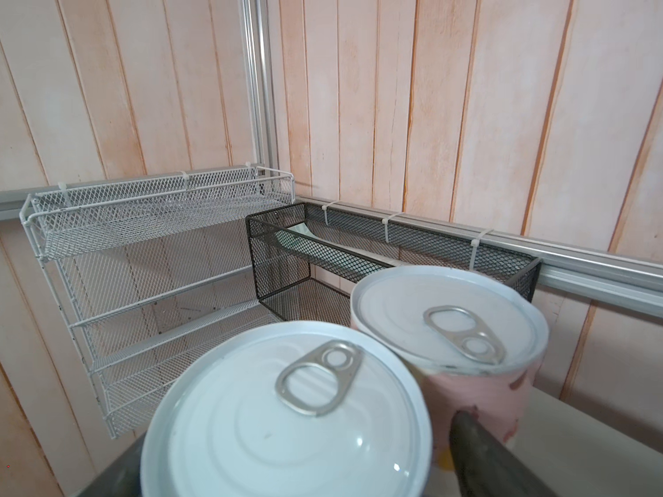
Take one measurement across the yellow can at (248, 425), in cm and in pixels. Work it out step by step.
Real size ≈ 7.4 cm
Endpoints: (149, 425), (430, 425)
Size in the image = 430 − 149 = 281 px
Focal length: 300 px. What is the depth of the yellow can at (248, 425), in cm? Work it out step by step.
Depth = focal length × real size / size in the image = 300 × 7.4 / 281 = 7.9 cm
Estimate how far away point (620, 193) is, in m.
0.242
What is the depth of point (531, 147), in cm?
27.8
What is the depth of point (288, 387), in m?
0.090
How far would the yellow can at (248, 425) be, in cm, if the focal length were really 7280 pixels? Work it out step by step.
Depth = focal length × real size / size in the image = 7280 × 7.4 / 281 = 191.7 cm
